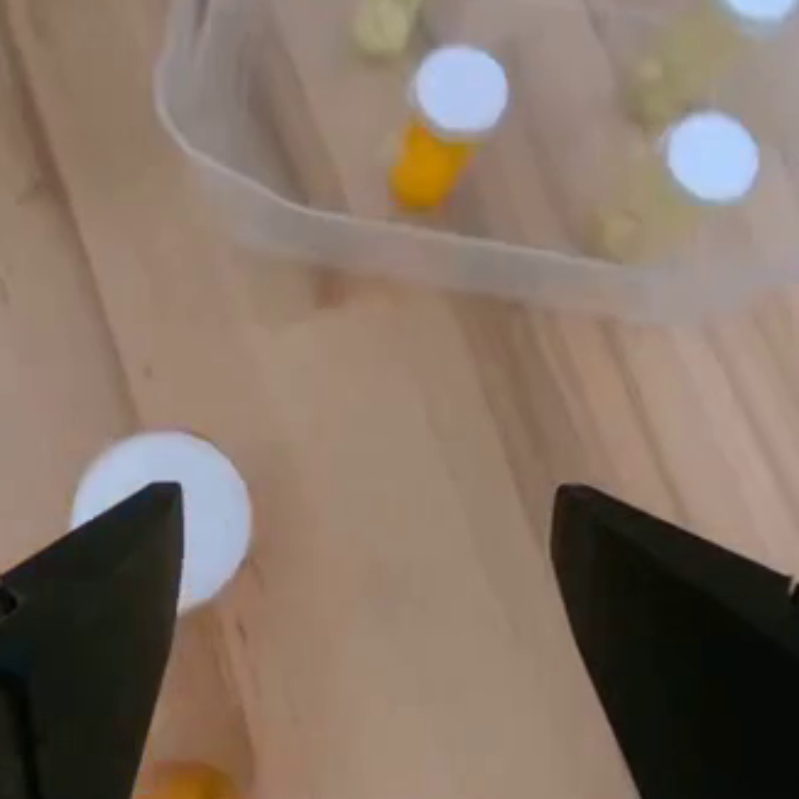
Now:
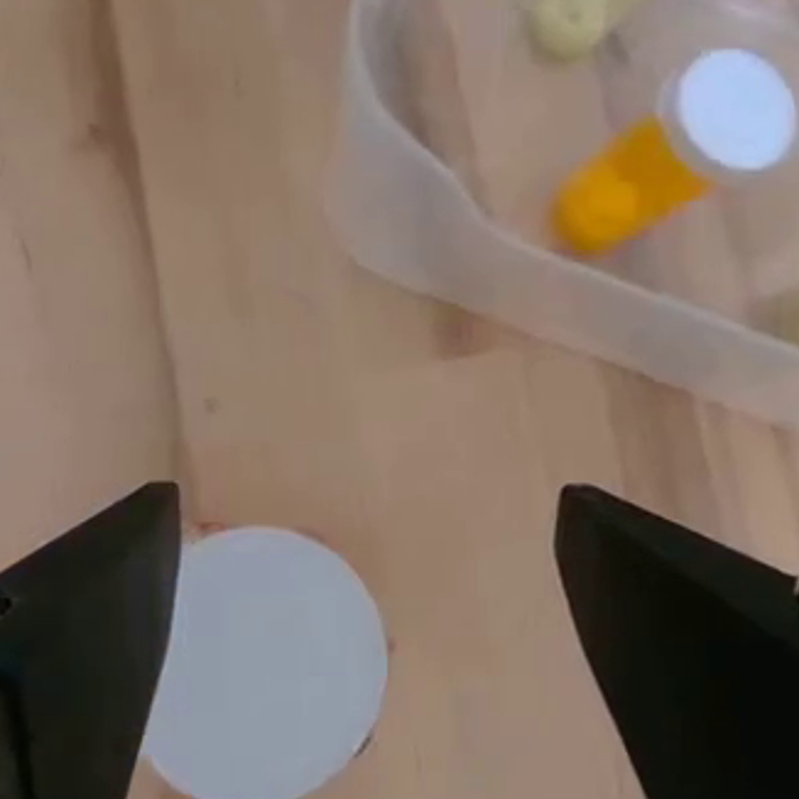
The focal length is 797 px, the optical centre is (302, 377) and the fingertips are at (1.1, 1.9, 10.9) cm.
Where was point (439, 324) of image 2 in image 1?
[313, 282]
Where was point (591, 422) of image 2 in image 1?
[450, 346]
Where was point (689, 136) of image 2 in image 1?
[430, 116]
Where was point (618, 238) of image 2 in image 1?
[440, 195]
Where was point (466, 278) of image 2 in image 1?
[323, 248]
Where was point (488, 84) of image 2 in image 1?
[327, 92]
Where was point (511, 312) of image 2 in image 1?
[364, 266]
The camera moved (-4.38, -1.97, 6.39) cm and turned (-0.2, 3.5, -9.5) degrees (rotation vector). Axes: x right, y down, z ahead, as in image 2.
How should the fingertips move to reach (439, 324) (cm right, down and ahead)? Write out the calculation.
Same point in image 1: (313, 282)
Lens distortion: small
With the camera's turn undone = (313, 282) rotated by (0.2, -3.5, 9.5) degrees = (280, 278)
Disparity in x = 280 − 439 = -159 px
Pixels from centre = 280 − 302 = -22 px
Depth = (focal length × move right − pixels from centre × move ahead) ÷ disparity = (797 × (-4.38) − (-22) × 6.39) ÷ (-159) = (-3490.86 − (-140.58)) ÷ (-159) = -3350.28 ÷ (-159) = 21.1 cm
Right of the camera = (x − centre x) × depth ÷ focal length = (439 − 302) × 21.1 ÷ 797 = 3.6 cm
Down from the camera = (y − centre y) × depth ÷ focal length = (324 − 377) × 21.1 ÷ 797 = -1.4 cm
From the fingertips = (right, down, depth) − fingertips = (3.6, -1.4, 21.1) − (1.1, 1.9, 10.9) = (2.5, -3.3, 10.2) cm
Would the fingertips close on that exact spot? no
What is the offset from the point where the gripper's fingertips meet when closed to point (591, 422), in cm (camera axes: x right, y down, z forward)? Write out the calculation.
Same point in image 1: (450, 346)
Lens distortion: small
With the camera's turn undone = (450, 346) rotated by (0.2, -3.5, 9.5) degrees = (404, 364)
Disparity in x = 404 − 591 = -187 px
Pixels from centre = 404 − 302 = 102 px
Depth = (focal length × move right − pixels from centre × move ahead) ÷ disparity = (797 × (-4.38) − 102 × 6.39) ÷ (-187) = (-3490.86 − 651.78) ÷ (-187) = -4142.64 ÷ (-187) = 22.2 cm
Right of the camera = (x − centre x) × depth ÷ focal length = (591 − 302) × 22.2 ÷ 797 = 8.0 cm
Down from the camera = (y − centre y) × depth ÷ focal length = (422 − 377) × 22.2 ÷ 797 = 1.3 cm
From the fingertips = (right, down, depth) − fingertips = (8.0, 1.3, 22.2) − (1.1, 1.9, 10.9) = (6.9, -0.6, 11.3) cm
Would the fingertips close on that exact spot? no
